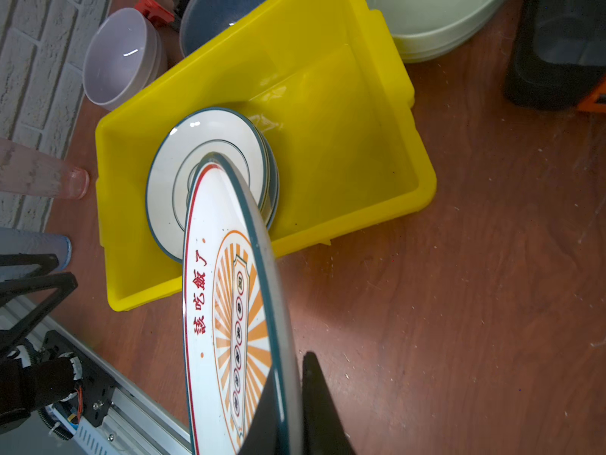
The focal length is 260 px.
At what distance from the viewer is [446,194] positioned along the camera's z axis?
27.6cm

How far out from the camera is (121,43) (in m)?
0.446

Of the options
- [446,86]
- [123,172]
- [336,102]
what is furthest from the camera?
[123,172]

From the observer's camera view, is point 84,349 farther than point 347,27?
Yes

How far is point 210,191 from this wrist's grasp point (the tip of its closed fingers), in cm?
11.9

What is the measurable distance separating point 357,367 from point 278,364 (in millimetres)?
255

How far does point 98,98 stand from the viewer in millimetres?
422

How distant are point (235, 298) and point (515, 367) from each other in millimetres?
263

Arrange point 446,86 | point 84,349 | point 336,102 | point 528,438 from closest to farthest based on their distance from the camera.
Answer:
point 528,438 < point 446,86 < point 336,102 < point 84,349

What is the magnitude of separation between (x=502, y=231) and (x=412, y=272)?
0.091m

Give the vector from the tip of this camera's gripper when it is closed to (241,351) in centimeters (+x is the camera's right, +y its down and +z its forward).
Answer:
(-3.1, 1.8, 5.2)

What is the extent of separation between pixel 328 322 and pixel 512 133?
266mm

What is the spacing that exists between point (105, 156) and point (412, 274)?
416 millimetres

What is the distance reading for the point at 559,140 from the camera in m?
0.249

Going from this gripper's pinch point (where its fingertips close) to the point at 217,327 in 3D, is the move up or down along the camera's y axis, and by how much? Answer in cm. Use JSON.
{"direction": "down", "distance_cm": 2.2}

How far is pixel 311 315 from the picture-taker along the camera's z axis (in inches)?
12.09

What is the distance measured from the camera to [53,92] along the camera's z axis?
0.550m

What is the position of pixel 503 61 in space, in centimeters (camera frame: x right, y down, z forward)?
(21.0, -16.3, 27.2)

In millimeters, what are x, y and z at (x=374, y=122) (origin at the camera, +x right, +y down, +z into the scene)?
(85, -119, 310)

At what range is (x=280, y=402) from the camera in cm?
6.3

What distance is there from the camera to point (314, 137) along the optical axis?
0.336 meters

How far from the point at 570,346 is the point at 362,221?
0.212 meters

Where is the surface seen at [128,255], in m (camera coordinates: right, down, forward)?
(-0.226, 0.034, 0.323)

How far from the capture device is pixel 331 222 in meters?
0.216

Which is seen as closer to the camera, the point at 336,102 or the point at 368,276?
the point at 368,276

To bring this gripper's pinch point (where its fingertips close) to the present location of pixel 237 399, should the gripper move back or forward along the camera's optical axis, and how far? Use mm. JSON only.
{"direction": "forward", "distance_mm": 56}

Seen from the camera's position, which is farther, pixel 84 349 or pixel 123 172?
pixel 84 349
